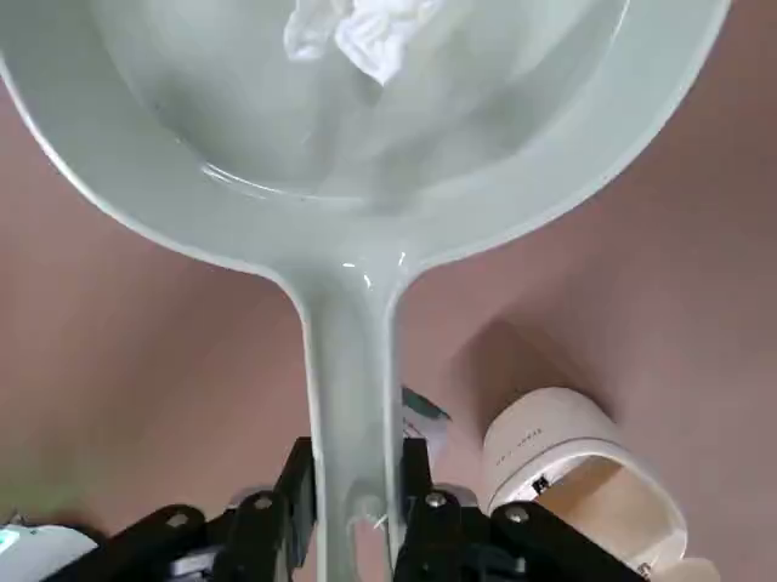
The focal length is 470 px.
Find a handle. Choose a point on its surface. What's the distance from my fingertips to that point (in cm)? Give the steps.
Where the fingertips would meet: at (364, 457), depth ≈ 15.6 cm
Handle: at (346, 306), depth ≈ 15.3 cm
Forward = object depth - fingertip depth = 15.3 - 15.6 = -0.3 cm
Right of the fingertips ≈ -0.6 cm
Down from the fingertips ≈ -5.0 cm
Straight-line distance = sqrt(forward^2 + right^2 + down^2) = sqrt((-0.3)^2 + (-0.6)^2 + (-5.0)^2) = 5.0 cm
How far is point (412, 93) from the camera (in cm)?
18.9
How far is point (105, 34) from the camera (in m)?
0.181
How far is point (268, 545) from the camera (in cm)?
9.3
